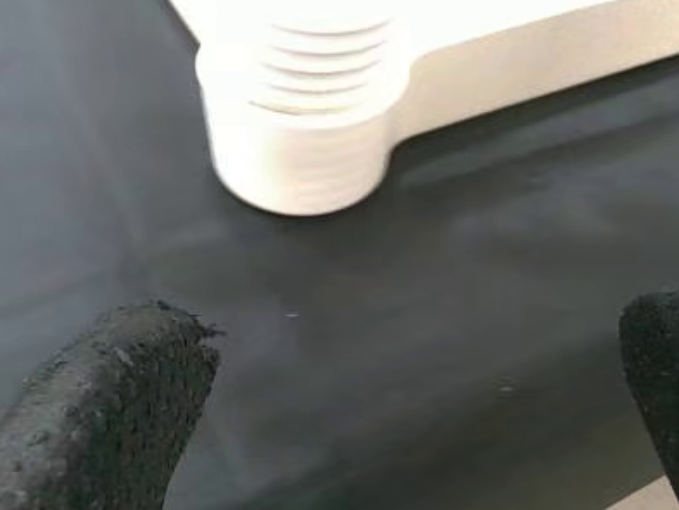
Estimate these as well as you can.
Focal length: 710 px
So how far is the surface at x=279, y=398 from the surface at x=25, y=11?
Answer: 7.7 inches
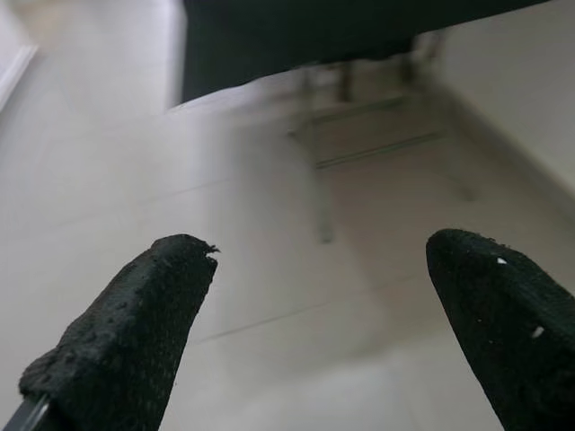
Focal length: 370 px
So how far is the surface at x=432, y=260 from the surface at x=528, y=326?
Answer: 1.5 inches
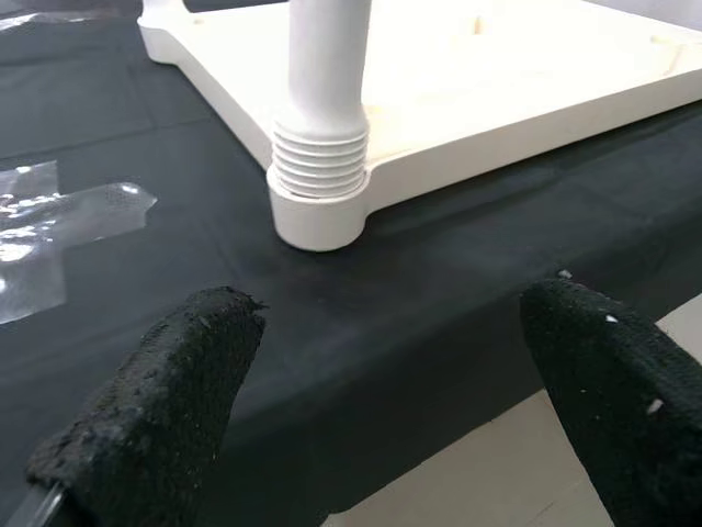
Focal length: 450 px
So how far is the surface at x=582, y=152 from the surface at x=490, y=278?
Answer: 6.6 inches
